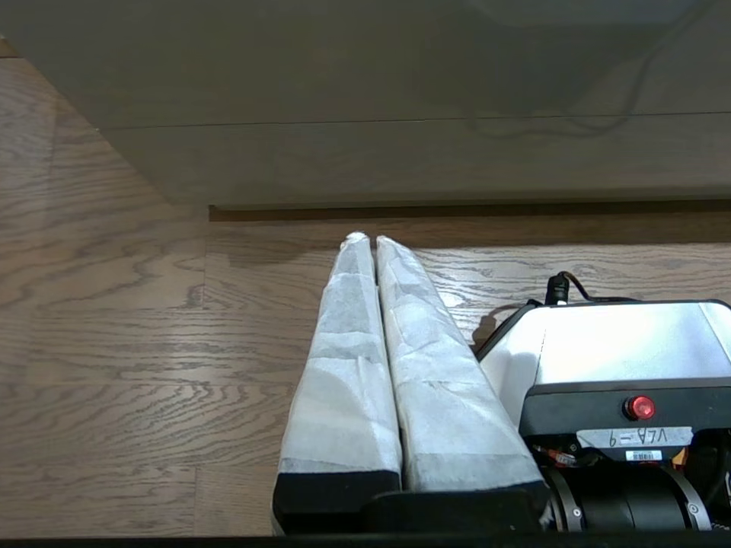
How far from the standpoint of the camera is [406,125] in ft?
1.986

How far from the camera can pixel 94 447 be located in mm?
801

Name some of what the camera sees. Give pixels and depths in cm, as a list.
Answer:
- white handwritten sticker [633,437]: 60.0 cm
- red button [637,406]: 59.7 cm

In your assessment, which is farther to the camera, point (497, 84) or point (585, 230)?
point (585, 230)

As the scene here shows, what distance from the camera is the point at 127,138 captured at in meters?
0.595

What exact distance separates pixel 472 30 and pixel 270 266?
54.0cm

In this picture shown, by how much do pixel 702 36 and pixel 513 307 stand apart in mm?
490

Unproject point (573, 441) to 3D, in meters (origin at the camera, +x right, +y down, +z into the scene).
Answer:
(0.244, 0.196, 0.598)

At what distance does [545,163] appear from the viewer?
2.333 feet

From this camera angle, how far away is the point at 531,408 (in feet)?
1.966

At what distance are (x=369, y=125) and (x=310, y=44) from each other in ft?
0.488

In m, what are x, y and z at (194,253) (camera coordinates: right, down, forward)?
(-0.309, -0.036, 0.885)

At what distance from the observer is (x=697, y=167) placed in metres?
0.745

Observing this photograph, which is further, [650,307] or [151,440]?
[151,440]

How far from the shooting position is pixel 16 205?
2.928 feet

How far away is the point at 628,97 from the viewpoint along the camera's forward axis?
57.3 cm

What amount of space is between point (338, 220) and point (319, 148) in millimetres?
272
